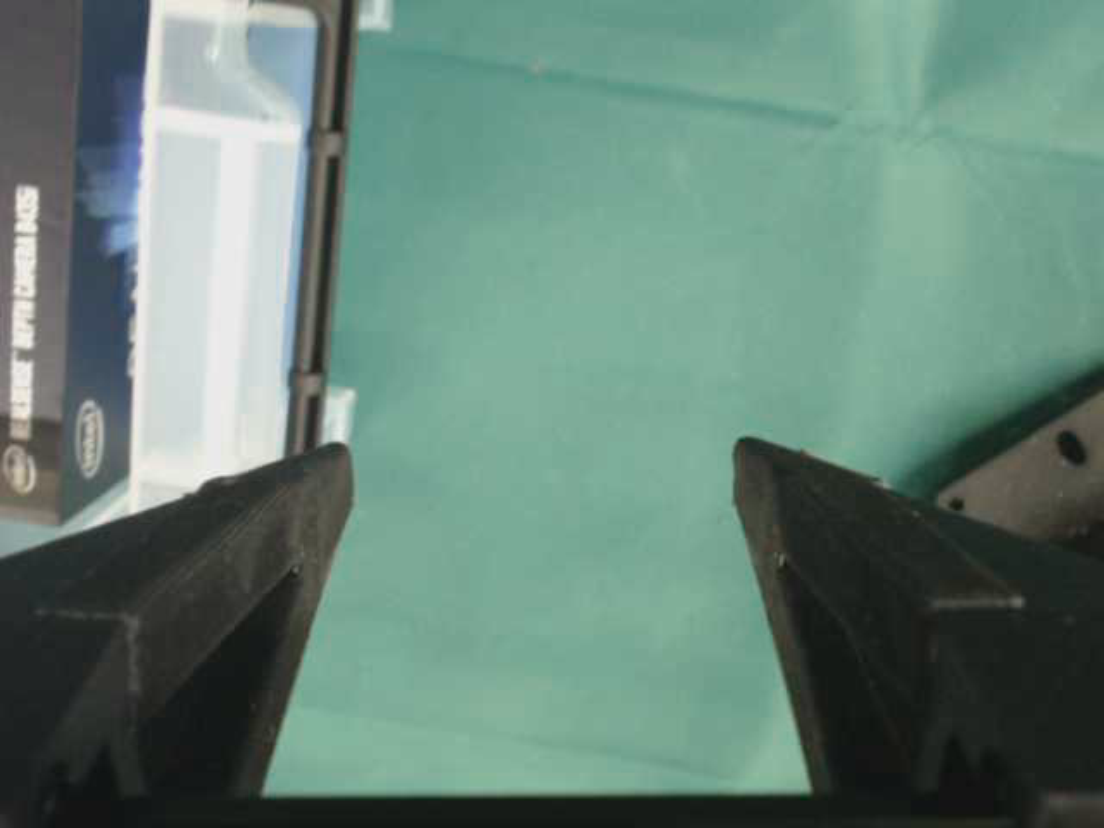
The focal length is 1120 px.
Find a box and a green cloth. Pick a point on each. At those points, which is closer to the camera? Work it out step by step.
Box: at (71, 52), depth ≈ 25.1 cm
Green cloth: at (652, 232), depth ≈ 36.7 cm
Comparison: 25.1 < 36.7
Answer: box
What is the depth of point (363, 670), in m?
0.423
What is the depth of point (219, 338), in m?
0.221
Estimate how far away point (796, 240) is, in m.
0.365
